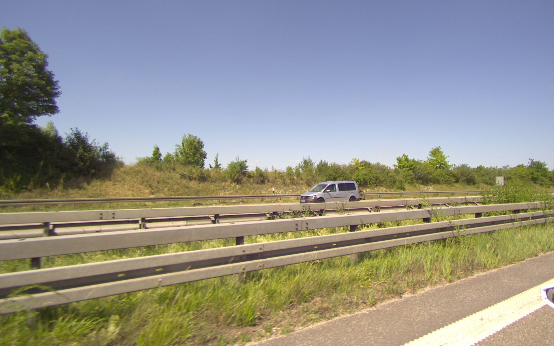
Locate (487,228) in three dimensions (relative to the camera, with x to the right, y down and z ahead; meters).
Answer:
(4.74, 1.17, 6.46)

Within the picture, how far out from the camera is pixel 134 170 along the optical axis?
1067 inches

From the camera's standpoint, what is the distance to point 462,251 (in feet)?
16.1

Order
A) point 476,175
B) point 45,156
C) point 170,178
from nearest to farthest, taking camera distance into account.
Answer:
1. point 45,156
2. point 170,178
3. point 476,175

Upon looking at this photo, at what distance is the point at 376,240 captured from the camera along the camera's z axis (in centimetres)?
441

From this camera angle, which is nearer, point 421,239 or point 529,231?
point 421,239

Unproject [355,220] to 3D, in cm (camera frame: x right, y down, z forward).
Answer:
(123, 69, 456)

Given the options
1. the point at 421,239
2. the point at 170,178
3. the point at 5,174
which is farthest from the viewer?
the point at 170,178

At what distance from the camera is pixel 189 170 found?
3037 centimetres

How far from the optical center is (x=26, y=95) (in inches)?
820

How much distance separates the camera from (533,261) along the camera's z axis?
512cm

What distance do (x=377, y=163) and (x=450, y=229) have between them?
45.5 meters

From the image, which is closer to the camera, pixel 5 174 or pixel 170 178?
pixel 5 174

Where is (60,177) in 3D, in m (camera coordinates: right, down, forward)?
(-16.87, 0.17, 21.90)

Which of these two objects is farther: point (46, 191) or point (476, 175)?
point (476, 175)

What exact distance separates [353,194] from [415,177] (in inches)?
1462

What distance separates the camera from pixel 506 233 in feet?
20.0

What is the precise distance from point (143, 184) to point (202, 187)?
5723 mm

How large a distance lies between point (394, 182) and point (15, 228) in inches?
1906

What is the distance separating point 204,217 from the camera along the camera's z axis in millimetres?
5869

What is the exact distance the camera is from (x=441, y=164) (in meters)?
56.8

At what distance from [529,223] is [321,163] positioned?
35.7 m

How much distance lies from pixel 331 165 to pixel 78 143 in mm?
30443
